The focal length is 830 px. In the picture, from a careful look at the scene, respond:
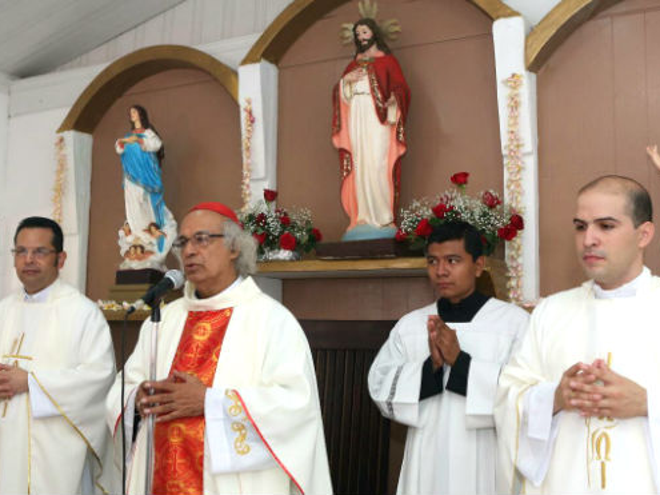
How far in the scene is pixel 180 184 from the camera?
7239mm

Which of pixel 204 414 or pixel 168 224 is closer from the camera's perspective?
pixel 204 414

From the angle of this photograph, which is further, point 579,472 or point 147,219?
point 147,219

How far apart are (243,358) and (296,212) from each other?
2.75m

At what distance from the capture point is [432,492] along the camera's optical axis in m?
4.21

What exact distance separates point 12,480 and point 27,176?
13.7 ft

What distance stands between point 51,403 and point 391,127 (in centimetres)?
288

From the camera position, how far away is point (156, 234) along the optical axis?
6859 mm

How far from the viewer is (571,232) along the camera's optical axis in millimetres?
5511

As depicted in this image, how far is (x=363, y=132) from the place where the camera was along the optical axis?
19.3ft

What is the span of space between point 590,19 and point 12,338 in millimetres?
4274

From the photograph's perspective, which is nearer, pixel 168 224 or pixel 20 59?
pixel 168 224

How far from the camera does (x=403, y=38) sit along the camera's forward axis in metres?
6.30

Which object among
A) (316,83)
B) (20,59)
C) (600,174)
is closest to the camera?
(600,174)

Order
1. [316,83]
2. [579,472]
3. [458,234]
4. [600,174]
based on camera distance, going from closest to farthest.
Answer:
[579,472]
[458,234]
[600,174]
[316,83]

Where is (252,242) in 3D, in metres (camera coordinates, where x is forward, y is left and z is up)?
(4.10, 0.38, 0.03)

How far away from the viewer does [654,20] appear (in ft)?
17.7

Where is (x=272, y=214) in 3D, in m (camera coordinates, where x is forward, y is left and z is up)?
(5.97, 0.41, 0.24)

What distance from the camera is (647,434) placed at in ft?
9.99

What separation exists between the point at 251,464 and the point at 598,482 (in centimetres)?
140

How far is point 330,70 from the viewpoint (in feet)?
21.7

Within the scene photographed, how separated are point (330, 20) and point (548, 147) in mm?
2126

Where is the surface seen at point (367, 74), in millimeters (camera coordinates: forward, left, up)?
(5847, -264, 1223)
